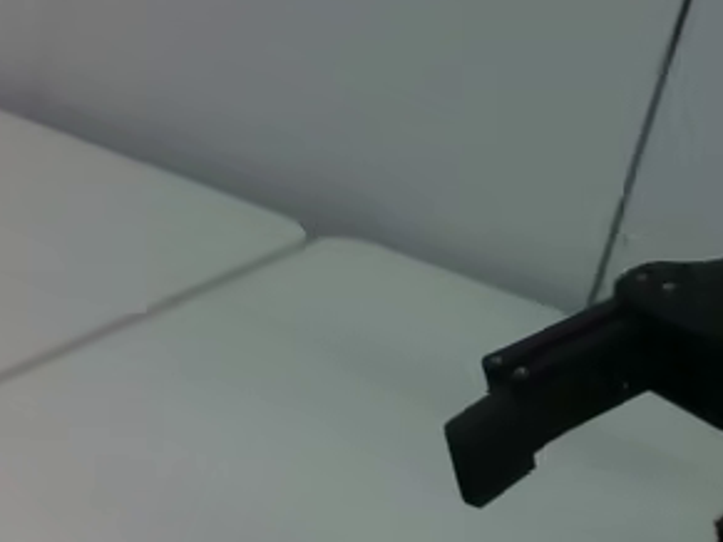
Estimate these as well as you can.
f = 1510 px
Query: Between pixel (x=162, y=331) and pixel (x=55, y=404), how far is it (cm)?
Result: 9.9 cm.
Query: Pixel (x=229, y=277) closer than 190 cm to the lens? Reply YES or NO.
Result: YES.
Query: Any idea how far pixel (x=229, y=277) is from pixel (x=505, y=195) (cm)?
Result: 18.2 cm.
Query: Work out how much farther pixel (x=299, y=140) lies from the camera than pixel (x=55, y=404) does. Answer in cm.
Result: 30.5 cm.
Query: What's the range from the camera to pixel (x=505, y=195) (cm)?
Result: 87.2 cm.
Query: How far away does pixel (x=682, y=105) sit from the point where this was shot (cm)?
Result: 82.3 cm.
Query: What's the distance between pixel (x=679, y=237) and pixel (x=299, y=140) (cm)?
Result: 23.4 cm.
Query: Let me know the depth of pixel (x=679, y=237). Answer in cm.
Result: 84.1 cm.
